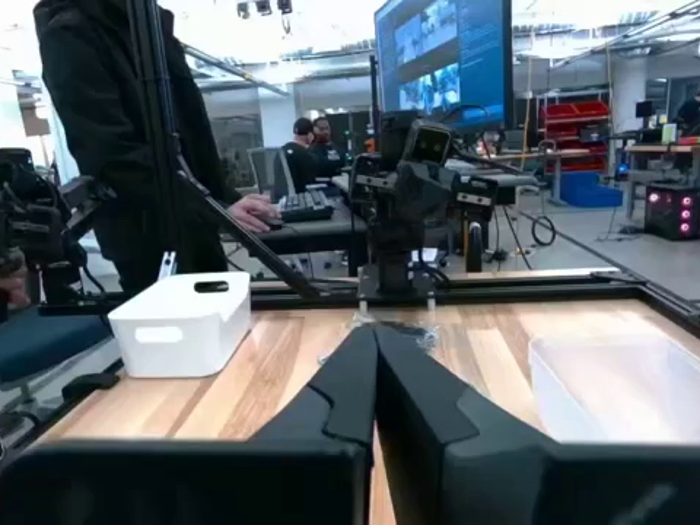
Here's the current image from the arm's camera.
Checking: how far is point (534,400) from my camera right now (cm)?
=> About 48 centimetres
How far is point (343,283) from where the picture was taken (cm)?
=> About 83 centimetres
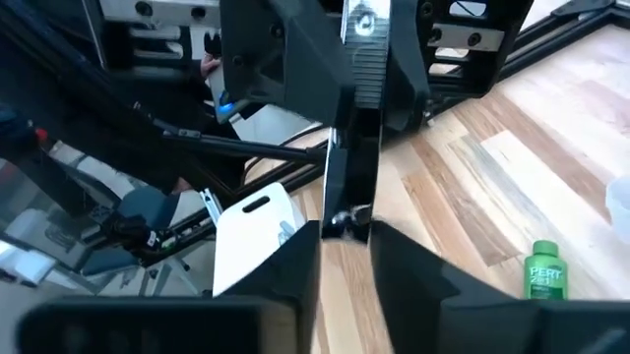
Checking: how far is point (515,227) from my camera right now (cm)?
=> About 39 centimetres
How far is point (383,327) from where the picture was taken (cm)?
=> About 40 centimetres
